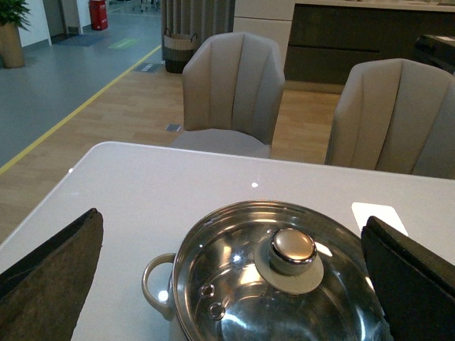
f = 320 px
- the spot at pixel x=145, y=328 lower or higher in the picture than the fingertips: Lower
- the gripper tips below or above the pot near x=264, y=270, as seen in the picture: Above
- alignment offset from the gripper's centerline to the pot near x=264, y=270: Right 5.4 cm, down 18.6 cm
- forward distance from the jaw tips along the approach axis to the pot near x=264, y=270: 13.7 cm
